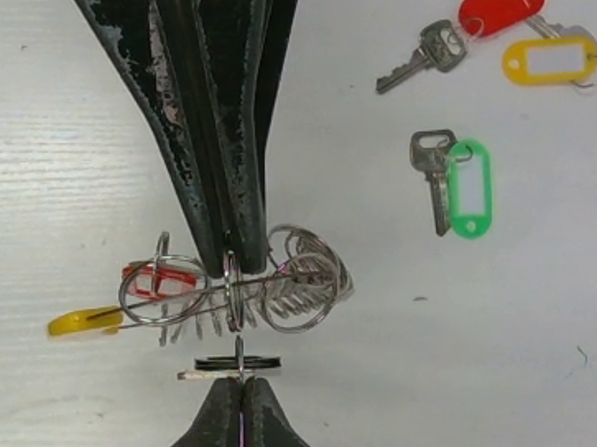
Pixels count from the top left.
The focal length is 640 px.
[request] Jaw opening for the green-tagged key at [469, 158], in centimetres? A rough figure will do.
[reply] 2cm
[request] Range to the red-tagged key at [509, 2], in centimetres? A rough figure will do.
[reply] 32cm
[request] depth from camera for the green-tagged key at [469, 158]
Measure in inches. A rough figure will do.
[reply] 12in
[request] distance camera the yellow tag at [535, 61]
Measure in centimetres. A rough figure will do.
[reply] 32cm
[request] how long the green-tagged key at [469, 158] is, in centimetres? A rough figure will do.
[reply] 5cm
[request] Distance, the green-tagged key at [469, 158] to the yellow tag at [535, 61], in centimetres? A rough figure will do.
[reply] 6cm
